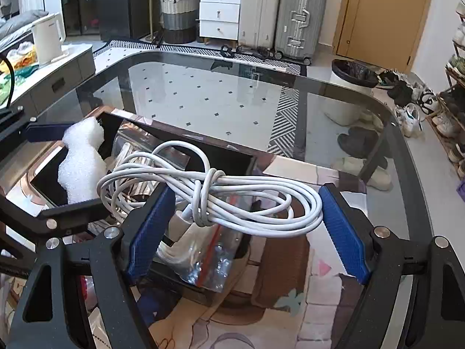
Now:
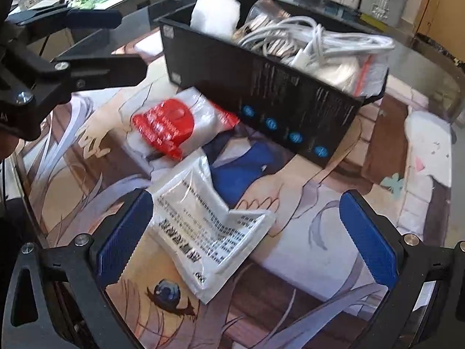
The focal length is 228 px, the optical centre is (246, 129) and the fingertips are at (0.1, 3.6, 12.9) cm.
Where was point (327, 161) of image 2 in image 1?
[213, 299]
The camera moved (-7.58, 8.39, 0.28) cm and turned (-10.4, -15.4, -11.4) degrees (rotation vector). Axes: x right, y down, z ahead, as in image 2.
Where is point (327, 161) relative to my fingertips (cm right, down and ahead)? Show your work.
Same point in image 1: (213, 299)
Lens distortion: too large to triangulate
Estimated depth ≈ 16.8 cm
Right of the camera ≈ 6.3 cm
Down from the camera ≈ 2.5 cm
Offset = (right, down, depth) - fingertips = (6.3, 2.5, 16.8) - (0.1, 3.6, 12.9) = (6.2, -1.1, 3.9) cm
Between the fingers? no
